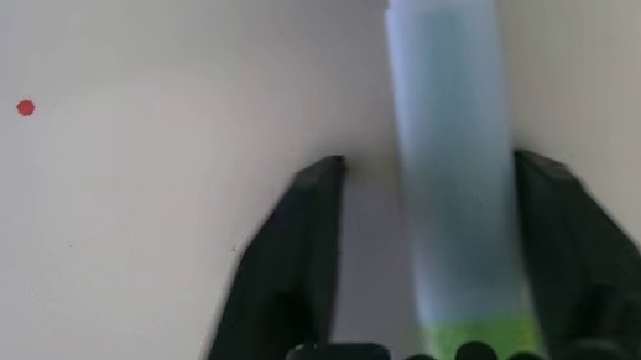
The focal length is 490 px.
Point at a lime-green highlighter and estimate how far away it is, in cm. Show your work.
Pixel: (454, 152)
Edges: (403, 177), (512, 163)
Size in the image = √((512 − 403)² + (177 − 163)²) = 110 px
Physical size ≈ 2.6 cm
Distance from the camera = focal length × physical size ÷ size in the image = 490 × 2.6 ÷ 110 = 11.6 cm
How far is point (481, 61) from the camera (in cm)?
11.3
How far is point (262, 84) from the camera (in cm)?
12.2
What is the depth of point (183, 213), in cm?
12.5
